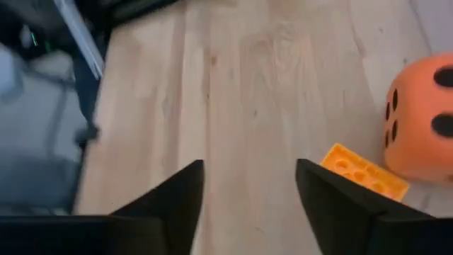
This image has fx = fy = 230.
Plotting raw top-origin pixel (x, y) centers on a standard y-up chart, which point sits nearer the chart's top, the orange die at (423, 116) or the yellow block at (364, 172)?
the yellow block
Suppose the image is rotated 180 degrees. Which of the orange die at (423, 116) or the yellow block at (364, 172) would end up nearer the bottom edge?
the orange die
Were the yellow block at (364, 172) dragged directly toward the gripper, would it drift right or left in this view?
left
Which half of the photo, left or right, would you crop off to keep the yellow block at (364, 172)?
left
